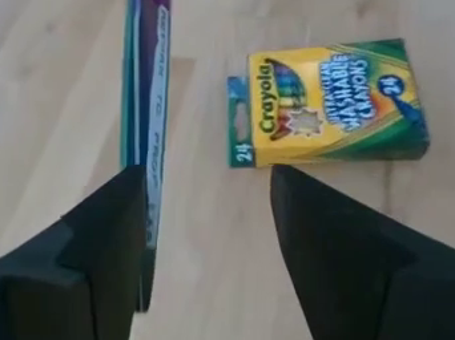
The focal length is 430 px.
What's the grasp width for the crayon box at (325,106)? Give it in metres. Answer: Maybe 0.072 metres.
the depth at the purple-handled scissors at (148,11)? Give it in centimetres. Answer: Depth: 12.2 centimetres.
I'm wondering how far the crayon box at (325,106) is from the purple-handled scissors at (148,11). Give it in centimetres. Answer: That's roughly 17.2 centimetres.
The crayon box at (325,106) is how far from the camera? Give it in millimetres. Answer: The crayon box at (325,106) sits about 260 millimetres away.
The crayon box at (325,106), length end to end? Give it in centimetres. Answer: Roughly 11.6 centimetres at its longest.
